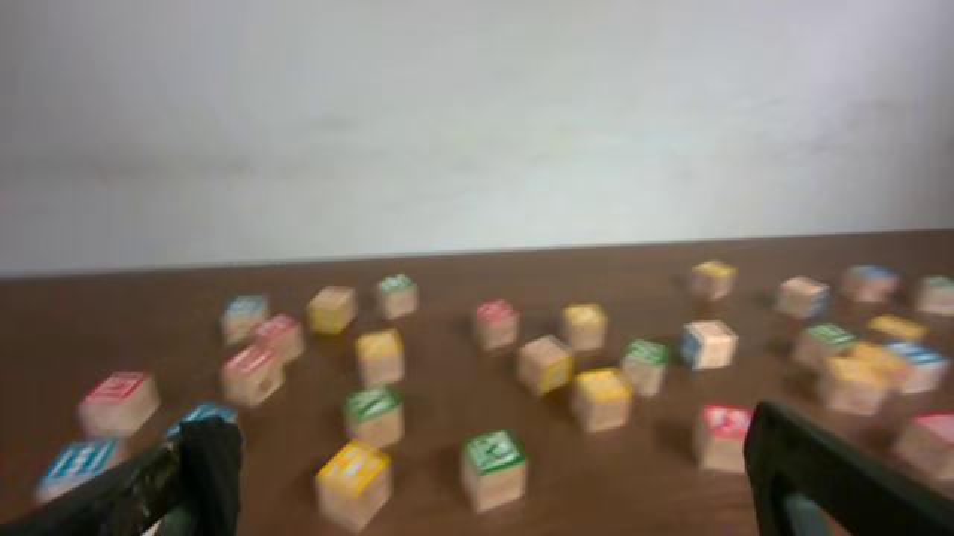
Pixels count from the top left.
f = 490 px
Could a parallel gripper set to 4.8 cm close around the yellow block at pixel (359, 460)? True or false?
true
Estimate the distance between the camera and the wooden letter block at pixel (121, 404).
33.8 cm
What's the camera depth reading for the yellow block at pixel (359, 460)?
29.3 cm
